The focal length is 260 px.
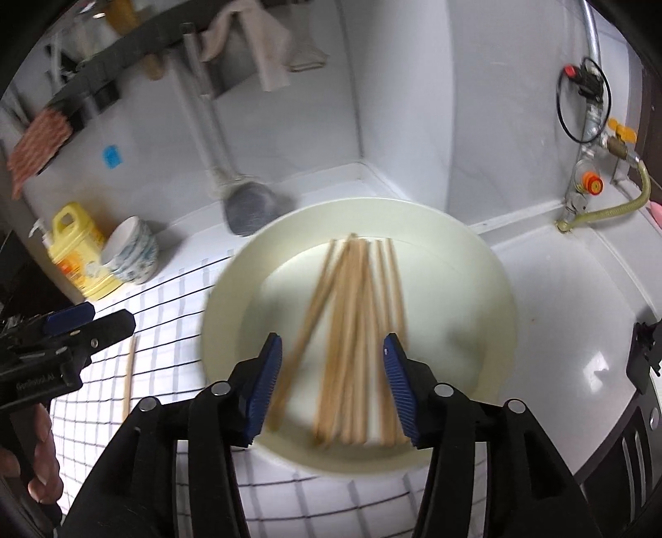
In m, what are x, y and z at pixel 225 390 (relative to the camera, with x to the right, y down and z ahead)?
(-0.035, 0.036, 0.073)

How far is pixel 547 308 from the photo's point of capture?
0.787ft

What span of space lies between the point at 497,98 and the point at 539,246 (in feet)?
0.812

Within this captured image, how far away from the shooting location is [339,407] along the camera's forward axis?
0.202m

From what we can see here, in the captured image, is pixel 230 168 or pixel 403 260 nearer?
pixel 403 260

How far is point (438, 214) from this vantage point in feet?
0.847

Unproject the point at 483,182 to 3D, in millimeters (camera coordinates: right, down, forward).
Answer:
(178, -118, 246)

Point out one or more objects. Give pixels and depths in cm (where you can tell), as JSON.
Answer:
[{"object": "hose", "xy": [645, 185]}, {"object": "cream plate", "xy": [232, 290], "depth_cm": 26.3}]

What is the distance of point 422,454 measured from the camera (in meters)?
0.139

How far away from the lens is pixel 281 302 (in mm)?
285

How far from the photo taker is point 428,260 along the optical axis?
0.945 ft

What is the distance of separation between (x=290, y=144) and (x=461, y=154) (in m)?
0.308

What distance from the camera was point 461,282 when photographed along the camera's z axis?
260 millimetres

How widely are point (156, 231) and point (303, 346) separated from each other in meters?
0.427

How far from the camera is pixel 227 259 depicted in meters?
0.360

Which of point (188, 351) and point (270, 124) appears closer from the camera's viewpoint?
point (188, 351)

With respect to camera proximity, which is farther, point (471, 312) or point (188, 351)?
point (188, 351)

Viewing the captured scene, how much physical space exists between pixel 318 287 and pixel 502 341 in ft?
0.659
